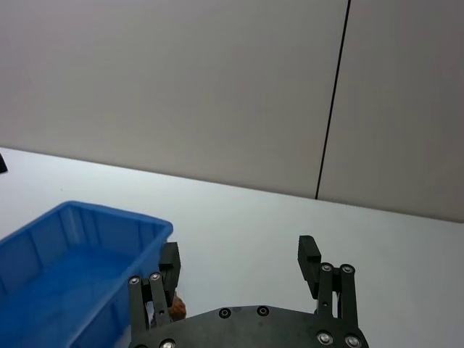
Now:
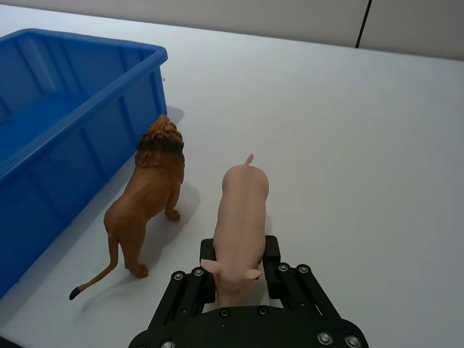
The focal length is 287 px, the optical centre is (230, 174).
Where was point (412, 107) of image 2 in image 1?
[358, 258]
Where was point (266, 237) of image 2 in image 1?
out of view
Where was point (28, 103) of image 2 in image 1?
[57, 257]
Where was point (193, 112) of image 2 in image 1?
[190, 263]
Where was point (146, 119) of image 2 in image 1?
hidden
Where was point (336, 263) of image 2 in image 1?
out of view
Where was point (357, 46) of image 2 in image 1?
[316, 198]
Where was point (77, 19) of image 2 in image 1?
[95, 167]
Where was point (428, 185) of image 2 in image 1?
[371, 333]
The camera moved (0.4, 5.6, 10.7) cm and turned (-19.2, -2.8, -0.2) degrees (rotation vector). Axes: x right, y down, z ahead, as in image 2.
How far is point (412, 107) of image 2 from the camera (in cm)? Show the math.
In image 1: (358, 258)
Lens distortion: small
With the camera's turn undone = (358, 258) rotated by (19.2, 2.8, 0.2) degrees = (370, 161)
Parallax in y = 161 - 107 = 54 px
Pixels from centre = 161 - 174 = -13 px
Depth = (focal length * move down - pixels from centre * move ahead) / parallax = (287 * 5.6 - (-13) * 10.7) / 54 = (1607.2 - (-139.1)) / 54 = 1746.3 / 54 = 32.3 cm
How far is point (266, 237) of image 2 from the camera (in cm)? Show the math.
In image 1: out of view, so can't triangulate
Depth by eye ≈ 16.5 cm
